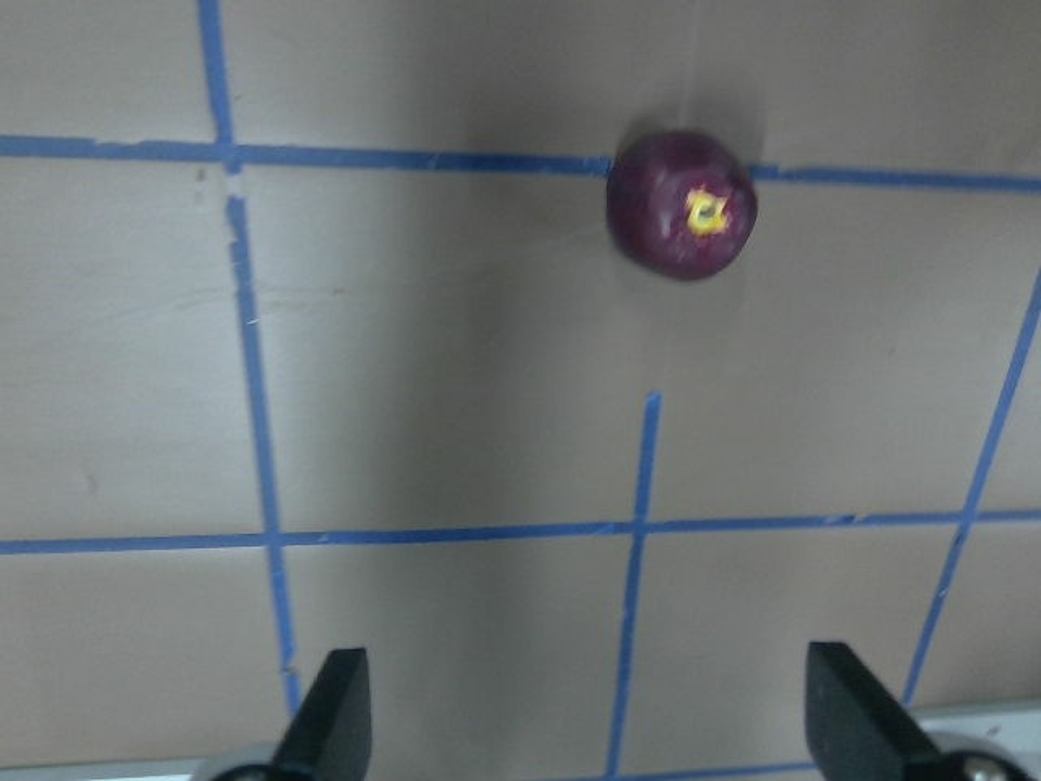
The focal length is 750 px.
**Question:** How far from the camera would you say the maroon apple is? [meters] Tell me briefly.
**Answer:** Roughly 0.351 metres.

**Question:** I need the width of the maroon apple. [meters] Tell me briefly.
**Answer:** 0.075 metres

